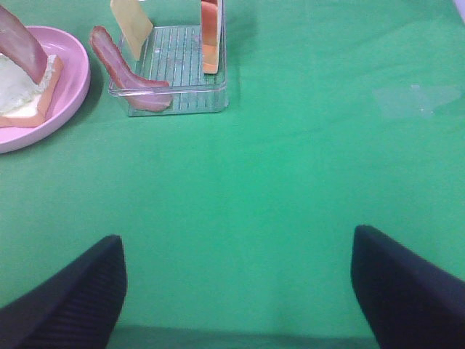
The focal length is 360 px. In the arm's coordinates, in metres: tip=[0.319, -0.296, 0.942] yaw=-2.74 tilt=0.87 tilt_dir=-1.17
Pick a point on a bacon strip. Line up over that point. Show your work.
Bacon strip: at (19, 46)
Spot straight below the gripper: (225, 320)
Error right in the image ≈ -0.223 m
Error up in the image ≈ 0.272 m
Image right, in the arm's axes = (cos(yaw), sin(yaw)) = (cos(-2.74), sin(-2.74)) = (-0.920, -0.391)
Image up, in the arm's axes = (-sin(yaw), cos(yaw)) = (0.391, -0.920)
Move = error right × image right + error up × image up = -0.223 × (-0.920, -0.391) + 0.272 × (0.391, -0.920) = (0.312, -0.163) m
Target = tip + move = (0.319, -0.296) + (0.312, -0.163) = (0.631, -0.459) m
Distance to move = √(0.312² + (-0.163)²) = 0.352 m
Lined up before the move (within 0.02 m)? 0.352 ≥ 0.02, so no
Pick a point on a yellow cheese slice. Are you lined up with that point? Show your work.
Yellow cheese slice: at (134, 23)
Spot straight below the gripper: (225, 320)
Error right in the image ≈ -0.118 m
Error up in the image ≈ 0.357 m
Image right, in the arm's axes = (cos(yaw), sin(yaw)) = (cos(-2.74), sin(-2.74)) = (-0.920, -0.391)
Image up, in the arm's axes = (-sin(yaw), cos(yaw)) = (0.391, -0.920)
Move = error right × image right + error up × image up = -0.118 × (-0.920, -0.391) + 0.357 × (0.391, -0.920) = (0.248, -0.282) m
Target = tip + move = (0.319, -0.296) + (0.248, -0.282) = (0.567, -0.578) m
Distance to move = √(0.248² + (-0.282)²) = 0.376 m
Lined up (within 0.02 m)? 0.376 ≥ 0.02, so no
